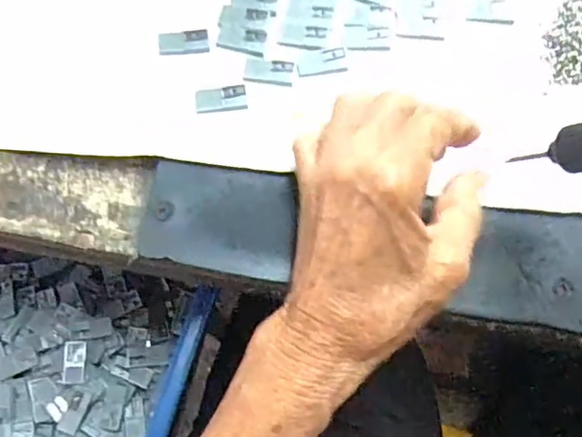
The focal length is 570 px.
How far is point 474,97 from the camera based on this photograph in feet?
1.01

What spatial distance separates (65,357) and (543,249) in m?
0.31

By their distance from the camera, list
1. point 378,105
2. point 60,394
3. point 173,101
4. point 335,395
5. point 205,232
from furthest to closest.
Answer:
point 60,394
point 173,101
point 205,232
point 378,105
point 335,395

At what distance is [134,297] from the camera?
0.41m

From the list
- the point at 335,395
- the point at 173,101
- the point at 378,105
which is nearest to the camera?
the point at 335,395

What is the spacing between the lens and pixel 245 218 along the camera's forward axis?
27.1cm

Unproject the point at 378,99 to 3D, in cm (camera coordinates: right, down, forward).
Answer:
(3.7, -5.0, 23.7)

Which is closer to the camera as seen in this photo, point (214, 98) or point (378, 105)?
point (378, 105)

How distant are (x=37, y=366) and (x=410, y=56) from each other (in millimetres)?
314

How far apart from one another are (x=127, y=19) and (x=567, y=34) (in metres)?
0.25

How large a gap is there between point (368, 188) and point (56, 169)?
171mm

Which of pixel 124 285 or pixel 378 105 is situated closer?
pixel 378 105

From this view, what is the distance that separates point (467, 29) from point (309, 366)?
217 millimetres

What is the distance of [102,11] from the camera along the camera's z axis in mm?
321

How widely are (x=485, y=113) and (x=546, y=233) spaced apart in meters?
0.07

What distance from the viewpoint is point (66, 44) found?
31.7 centimetres

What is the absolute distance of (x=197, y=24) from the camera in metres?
0.31

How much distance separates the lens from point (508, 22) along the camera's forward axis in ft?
1.06

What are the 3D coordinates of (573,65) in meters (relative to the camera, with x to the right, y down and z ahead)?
(0.155, -0.084, 0.312)

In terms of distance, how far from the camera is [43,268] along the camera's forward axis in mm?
422

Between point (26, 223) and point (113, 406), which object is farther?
point (113, 406)

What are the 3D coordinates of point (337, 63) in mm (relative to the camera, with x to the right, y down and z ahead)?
(25, -84, 309)

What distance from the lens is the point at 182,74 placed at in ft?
1.00
